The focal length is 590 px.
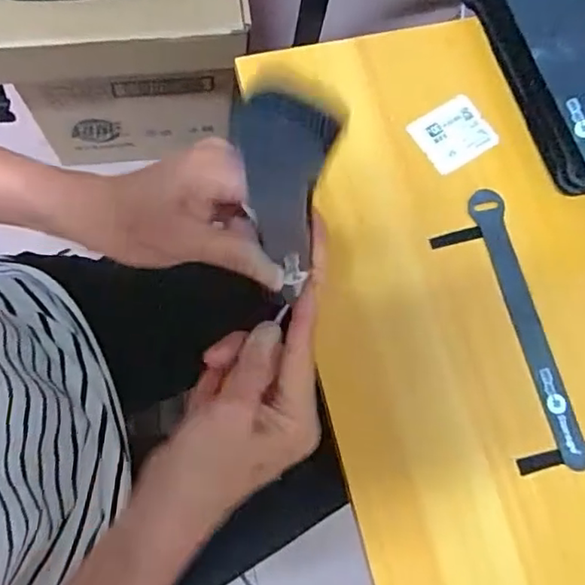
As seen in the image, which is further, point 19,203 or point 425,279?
point 425,279

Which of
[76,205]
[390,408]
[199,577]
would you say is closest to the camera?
[76,205]

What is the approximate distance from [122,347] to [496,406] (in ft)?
1.053

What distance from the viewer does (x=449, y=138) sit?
464 mm

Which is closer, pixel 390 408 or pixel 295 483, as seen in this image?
pixel 390 408

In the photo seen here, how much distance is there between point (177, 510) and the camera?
11.39 inches

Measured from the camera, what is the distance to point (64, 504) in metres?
0.355

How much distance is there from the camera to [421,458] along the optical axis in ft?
1.352

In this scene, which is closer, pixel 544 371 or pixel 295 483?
pixel 544 371

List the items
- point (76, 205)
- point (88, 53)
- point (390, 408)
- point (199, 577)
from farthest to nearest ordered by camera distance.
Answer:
point (88, 53)
point (199, 577)
point (390, 408)
point (76, 205)

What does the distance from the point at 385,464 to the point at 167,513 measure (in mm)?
171

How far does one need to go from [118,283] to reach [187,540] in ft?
1.010

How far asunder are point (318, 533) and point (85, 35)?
2.327 feet

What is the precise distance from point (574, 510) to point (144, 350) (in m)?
0.358

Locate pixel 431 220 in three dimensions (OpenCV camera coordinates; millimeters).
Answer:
(103, -56, 448)

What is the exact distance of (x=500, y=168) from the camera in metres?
0.463

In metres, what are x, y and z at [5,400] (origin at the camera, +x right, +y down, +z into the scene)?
(-0.151, 0.055, 0.309)

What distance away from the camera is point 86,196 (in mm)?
283

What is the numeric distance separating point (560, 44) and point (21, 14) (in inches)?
21.30

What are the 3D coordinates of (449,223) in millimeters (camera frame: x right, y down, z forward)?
(117, -55, 450)

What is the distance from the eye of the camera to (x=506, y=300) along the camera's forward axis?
0.443 m

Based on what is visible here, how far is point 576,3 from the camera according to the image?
1.532 ft

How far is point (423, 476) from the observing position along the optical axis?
0.408 metres
